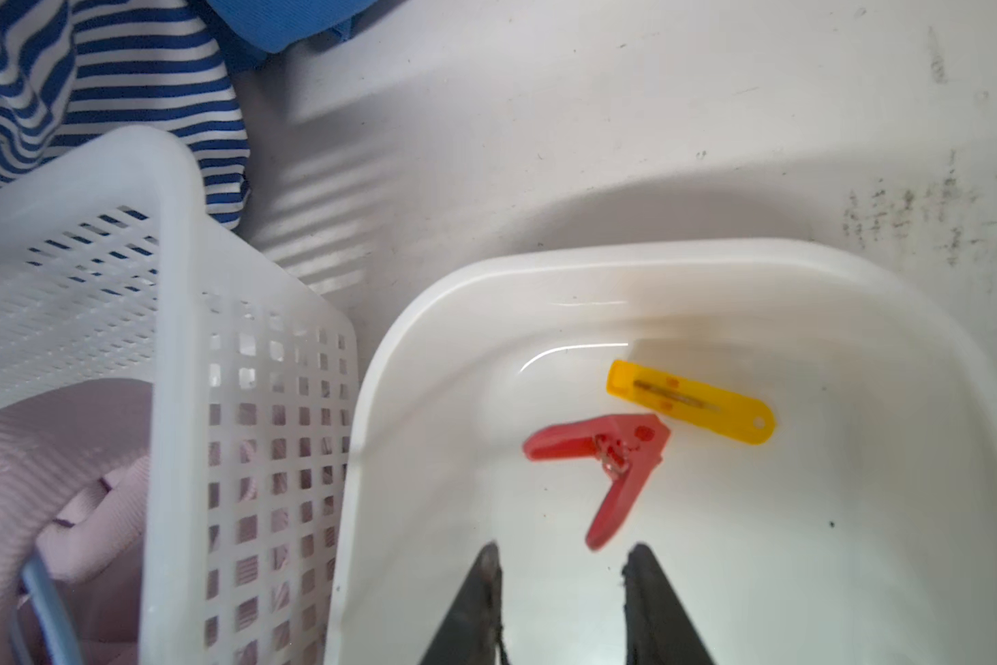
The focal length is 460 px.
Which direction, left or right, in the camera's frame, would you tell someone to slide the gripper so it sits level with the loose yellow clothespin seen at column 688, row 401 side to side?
Right.
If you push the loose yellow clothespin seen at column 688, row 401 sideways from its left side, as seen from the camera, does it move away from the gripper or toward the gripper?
Away from the gripper.
